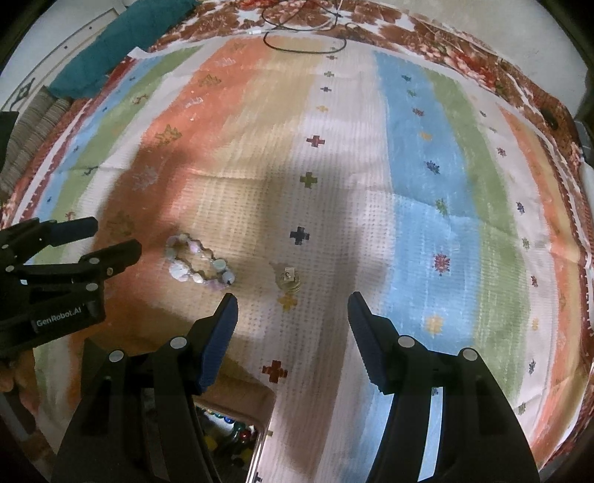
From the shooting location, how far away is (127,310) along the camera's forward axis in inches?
6.52

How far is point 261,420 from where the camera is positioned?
0.10 meters

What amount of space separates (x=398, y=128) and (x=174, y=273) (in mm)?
301

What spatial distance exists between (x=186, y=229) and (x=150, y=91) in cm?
32.7

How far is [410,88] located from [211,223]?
0.38m

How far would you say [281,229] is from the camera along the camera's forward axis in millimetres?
198

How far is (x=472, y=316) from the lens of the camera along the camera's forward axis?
0.551 ft

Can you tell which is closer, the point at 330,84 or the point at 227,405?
the point at 227,405

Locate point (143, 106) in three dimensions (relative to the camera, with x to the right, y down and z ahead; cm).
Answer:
(-25.8, -23.0, 26.9)

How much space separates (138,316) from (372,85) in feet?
1.39

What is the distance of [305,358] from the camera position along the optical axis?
0.16 metres

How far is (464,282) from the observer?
17.8cm

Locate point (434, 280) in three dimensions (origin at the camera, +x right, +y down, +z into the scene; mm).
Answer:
(127, 34, 180)

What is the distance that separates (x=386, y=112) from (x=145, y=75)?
0.51 m

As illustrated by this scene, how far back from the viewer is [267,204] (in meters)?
0.21

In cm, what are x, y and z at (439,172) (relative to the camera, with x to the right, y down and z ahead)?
(16.7, -8.2, 22.0)

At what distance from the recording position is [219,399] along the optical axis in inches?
4.14

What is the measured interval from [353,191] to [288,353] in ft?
0.50

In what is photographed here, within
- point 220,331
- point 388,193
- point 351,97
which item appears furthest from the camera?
point 351,97

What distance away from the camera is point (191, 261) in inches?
7.35

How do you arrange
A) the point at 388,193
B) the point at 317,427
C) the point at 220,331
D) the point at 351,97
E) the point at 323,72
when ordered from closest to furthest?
the point at 220,331, the point at 317,427, the point at 388,193, the point at 351,97, the point at 323,72

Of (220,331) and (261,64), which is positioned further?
(261,64)

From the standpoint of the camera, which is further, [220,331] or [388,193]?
[388,193]
